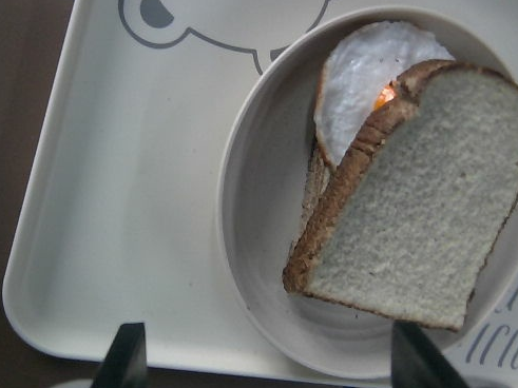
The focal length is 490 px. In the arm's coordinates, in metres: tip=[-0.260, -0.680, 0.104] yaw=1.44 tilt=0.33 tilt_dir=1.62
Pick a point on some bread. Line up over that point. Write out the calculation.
Bread: pixel (406, 220)
Going straight down, the gripper lands at: (192, 270)
Offset right in the picture ≈ 0.102 m
Offset up in the picture ≈ 0.024 m
Picture right, in the arm's axes = (cos(yaw), sin(yaw)) = (cos(1.44), sin(1.44)) = (0.130, 0.991)
Picture up, in the arm's axes = (-sin(yaw), cos(yaw)) = (-0.991, 0.130)
Move = offset right * picture right + offset up * picture up = 0.102 * (0.130, 0.991) + 0.024 * (-0.991, 0.130) = (-0.011, 0.104) m
Goal = tip + move = (-0.260, -0.680) + (-0.011, 0.104) = (-0.271, -0.576) m
Distance to move = sqrt((-0.011)^2 + 0.104^2) = 0.105 m
Lined up before moving (within 0.02 m)? 0.105 >= 0.02, so no
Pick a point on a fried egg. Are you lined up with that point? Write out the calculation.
Fried egg: pixel (368, 59)
Going straight down, the gripper lands at: (192, 270)
Offset right in the picture ≈ 0.085 m
Offset up in the picture ≈ 0.105 m
Picture right, in the arm's axes = (cos(yaw), sin(yaw)) = (cos(1.44), sin(1.44)) = (0.130, 0.991)
Picture up, in the arm's axes = (-sin(yaw), cos(yaw)) = (-0.991, 0.130)
Move = offset right * picture right + offset up * picture up = 0.085 * (0.130, 0.991) + 0.105 * (-0.991, 0.130) = (-0.093, 0.098) m
Goal = tip + move = (-0.260, -0.680) + (-0.093, 0.098) = (-0.353, -0.582) m
Distance to move = sqrt((-0.093)^2 + 0.098^2) = 0.135 m
Lined up (within 0.02 m)? 0.135 >= 0.02, so no
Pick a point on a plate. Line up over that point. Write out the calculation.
Plate: pixel (343, 342)
Going straight down, the gripper lands at: (192, 270)
Offset right in the picture ≈ 0.091 m
Offset up in the picture ≈ -0.054 m
Picture right, in the arm's axes = (cos(yaw), sin(yaw)) = (cos(1.44), sin(1.44)) = (0.130, 0.991)
Picture up, in the arm's axes = (-sin(yaw), cos(yaw)) = (-0.991, 0.130)
Move = offset right * picture right + offset up * picture up = 0.091 * (0.130, 0.991) + (-0.054) * (-0.991, 0.130) = (0.065, 0.083) m
Goal = tip + move = (-0.260, -0.680) + (0.065, 0.083) = (-0.195, -0.597) m
Distance to move = sqrt(0.065^2 + 0.083^2) = 0.105 m
Lined up before moving (within 0.02 m)? 0.105 >= 0.02, so no
